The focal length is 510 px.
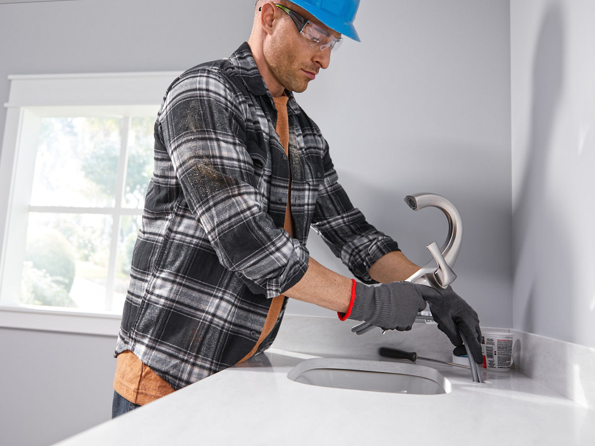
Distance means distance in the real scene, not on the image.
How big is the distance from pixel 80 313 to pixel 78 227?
0.51 meters

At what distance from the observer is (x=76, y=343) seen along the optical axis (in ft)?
7.90

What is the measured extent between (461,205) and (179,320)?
2.69 ft

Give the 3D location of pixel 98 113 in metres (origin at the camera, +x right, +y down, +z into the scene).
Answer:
(-1.05, -0.58, 2.62)

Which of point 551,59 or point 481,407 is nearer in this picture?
point 481,407

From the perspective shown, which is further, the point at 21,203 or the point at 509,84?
the point at 21,203

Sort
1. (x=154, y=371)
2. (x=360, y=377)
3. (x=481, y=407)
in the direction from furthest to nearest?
(x=360, y=377) → (x=154, y=371) → (x=481, y=407)

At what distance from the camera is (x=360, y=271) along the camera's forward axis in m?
1.29

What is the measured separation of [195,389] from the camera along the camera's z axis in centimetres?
69

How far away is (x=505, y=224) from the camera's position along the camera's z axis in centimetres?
136

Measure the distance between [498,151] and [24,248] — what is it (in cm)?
239

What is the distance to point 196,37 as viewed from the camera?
2529 millimetres

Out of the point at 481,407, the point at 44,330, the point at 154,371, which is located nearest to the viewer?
the point at 481,407

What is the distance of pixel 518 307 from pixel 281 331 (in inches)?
23.1

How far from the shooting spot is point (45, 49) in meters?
2.62

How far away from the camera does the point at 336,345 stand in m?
1.32

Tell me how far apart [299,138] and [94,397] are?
182 centimetres

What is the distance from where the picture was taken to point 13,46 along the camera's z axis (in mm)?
2641

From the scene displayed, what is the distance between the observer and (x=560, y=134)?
3.23ft

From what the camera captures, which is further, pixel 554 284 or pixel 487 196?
pixel 487 196

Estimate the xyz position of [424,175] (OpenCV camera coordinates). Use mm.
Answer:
(345, -130, 1410)

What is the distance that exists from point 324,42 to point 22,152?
6.98 feet

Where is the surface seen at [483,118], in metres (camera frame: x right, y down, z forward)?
(0.50, -0.28, 1.40)
